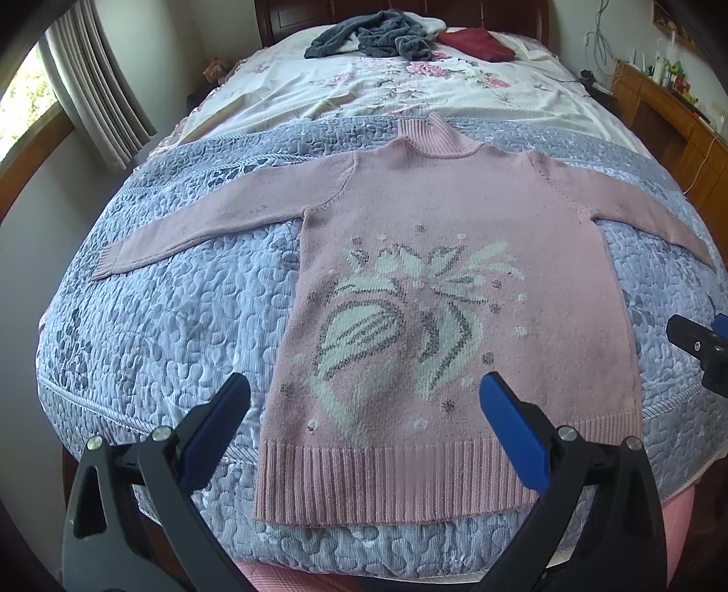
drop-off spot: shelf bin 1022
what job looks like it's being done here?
probably folding a sweater
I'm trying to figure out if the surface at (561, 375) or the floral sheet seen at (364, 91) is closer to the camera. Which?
surface at (561, 375)
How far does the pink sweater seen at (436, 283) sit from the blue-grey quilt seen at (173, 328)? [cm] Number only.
31.9
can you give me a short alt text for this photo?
a pink knit sweater lies spread out on a bed with gripper fingers in front of it.
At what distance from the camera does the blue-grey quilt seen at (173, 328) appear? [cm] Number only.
28.3
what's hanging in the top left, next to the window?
it's a grey curtain.
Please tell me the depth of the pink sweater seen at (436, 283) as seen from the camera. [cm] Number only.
30.2
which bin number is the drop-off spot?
the drop-off spot is bin 1022.
